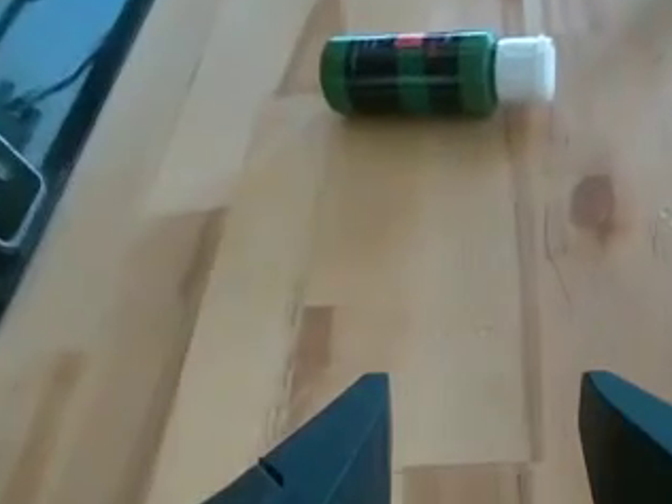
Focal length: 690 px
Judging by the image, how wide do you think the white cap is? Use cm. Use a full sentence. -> For the white cap, the width is 2.4 cm.
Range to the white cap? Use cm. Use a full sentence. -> By my estimate, the white cap is 27.8 cm from the camera.
